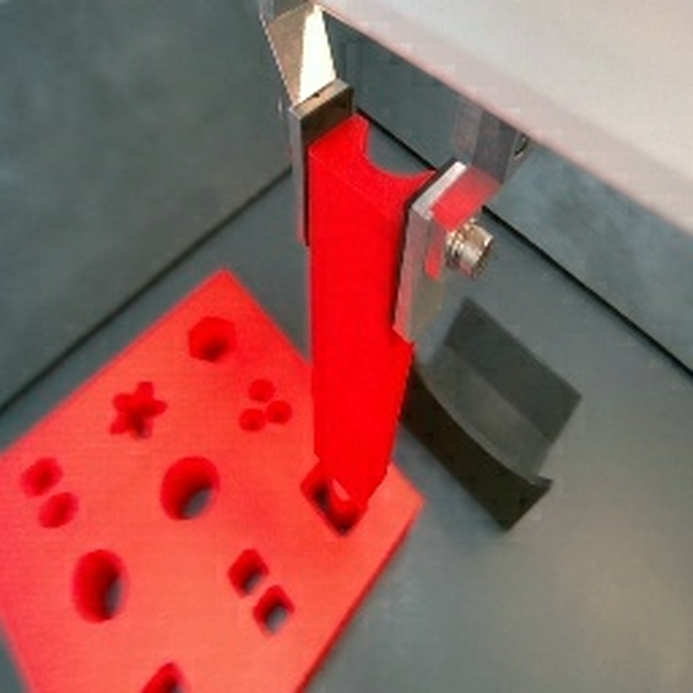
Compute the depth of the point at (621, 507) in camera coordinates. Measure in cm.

35.3cm.

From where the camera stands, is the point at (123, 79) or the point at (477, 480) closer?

The point at (477, 480).

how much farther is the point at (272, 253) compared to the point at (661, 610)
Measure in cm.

13.1cm.

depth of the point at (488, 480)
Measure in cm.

32.3cm.

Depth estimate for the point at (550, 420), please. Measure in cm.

36.5cm.

